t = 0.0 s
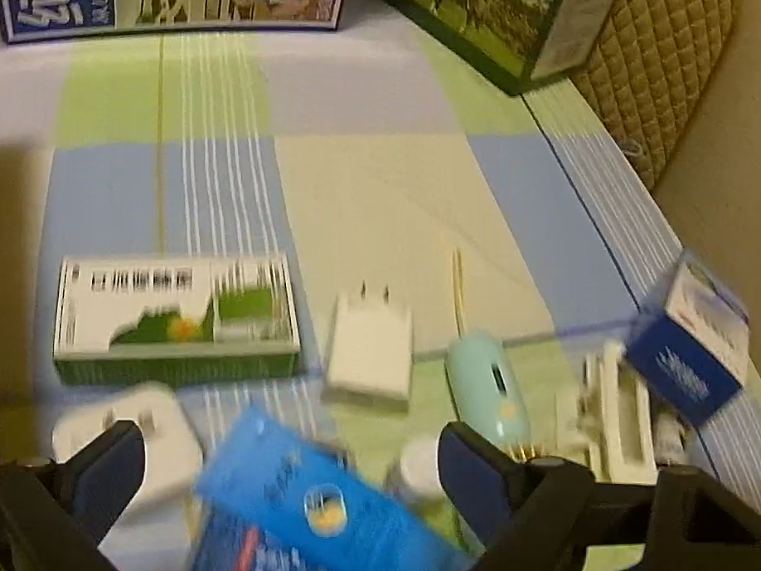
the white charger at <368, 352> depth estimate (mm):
295
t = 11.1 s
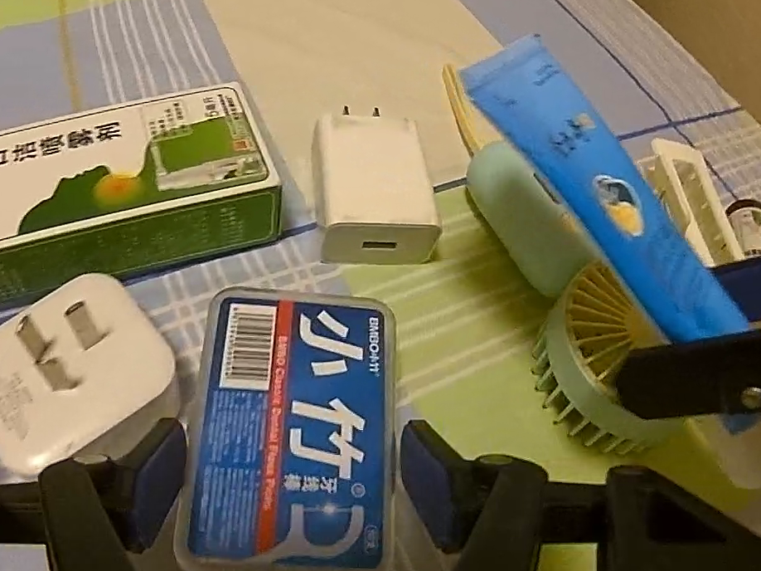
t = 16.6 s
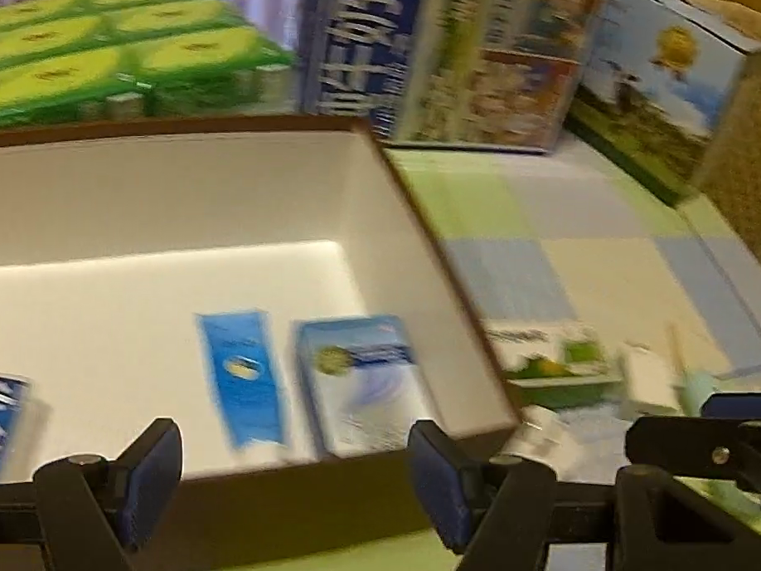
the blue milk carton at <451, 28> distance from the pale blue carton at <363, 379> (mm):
338
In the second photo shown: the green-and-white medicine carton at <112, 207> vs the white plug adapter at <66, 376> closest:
white plug adapter
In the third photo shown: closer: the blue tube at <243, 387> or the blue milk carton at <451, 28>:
blue tube
